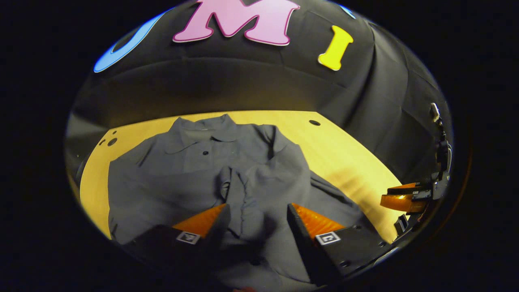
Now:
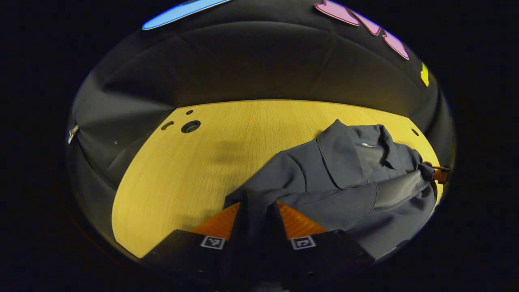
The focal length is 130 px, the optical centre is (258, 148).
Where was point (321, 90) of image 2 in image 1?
[186, 105]
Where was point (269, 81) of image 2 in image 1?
[151, 107]
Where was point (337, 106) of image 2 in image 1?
[201, 115]
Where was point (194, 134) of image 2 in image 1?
[112, 146]
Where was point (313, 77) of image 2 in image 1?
[176, 98]
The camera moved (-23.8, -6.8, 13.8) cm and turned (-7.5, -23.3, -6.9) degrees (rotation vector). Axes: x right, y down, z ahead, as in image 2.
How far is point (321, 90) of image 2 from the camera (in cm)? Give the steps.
Same point in image 1: (186, 105)
Lens distortion: too large to triangulate
Estimated depth ≈ 29.7 cm
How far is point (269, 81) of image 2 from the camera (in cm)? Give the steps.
Same point in image 1: (151, 107)
Lens distortion: too large to triangulate
Estimated depth ≈ 28.7 cm
